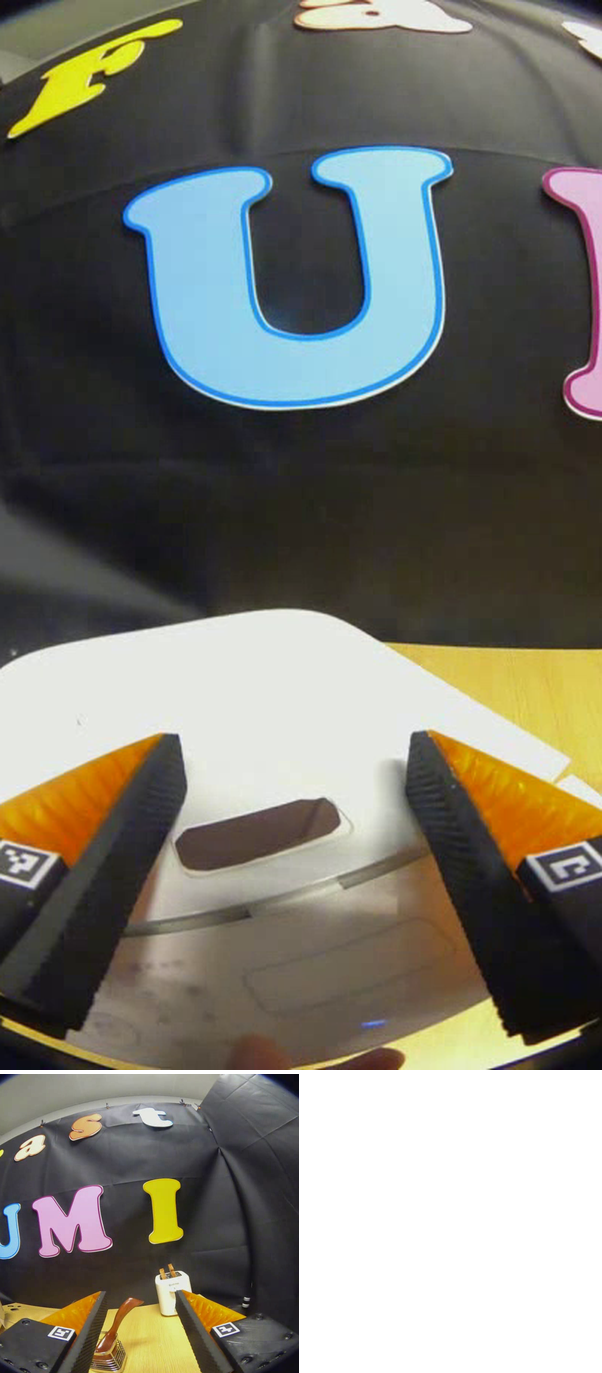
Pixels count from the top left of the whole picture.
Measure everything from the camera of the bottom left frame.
Q1. Find the distance between the brown wooden spoon located at <119, 1319> and the point at <145, 1281>.
a: 23.9cm
b: 44.1cm
A1. b

Q2. Depth of the brown wooden spoon located at <119, 1319> from the viewer?
a: 33.1cm
b: 72.6cm
c: 49.0cm
d: 22.3cm
A2. d

Q3. is the point at <221, 1159> nearer to camera compared to the point at <76, 1234>
a: Yes
b: No
A3. b

Q4. Could you tell me how far apart the point at <27, 1256> and the point at <90, 1181> really are?
a: 52.0cm
b: 108.0cm
c: 25.0cm
d: 224.5cm
A4. a

